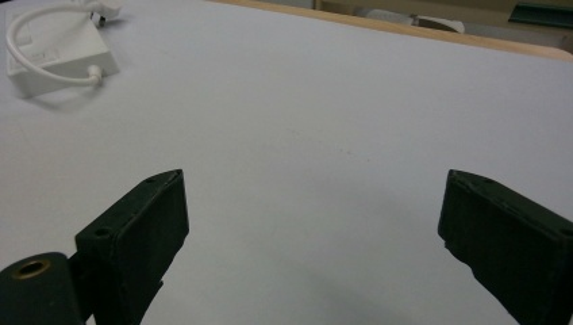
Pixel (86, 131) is 0.0 centimetres above the table.
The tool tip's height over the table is 6.1 centimetres.
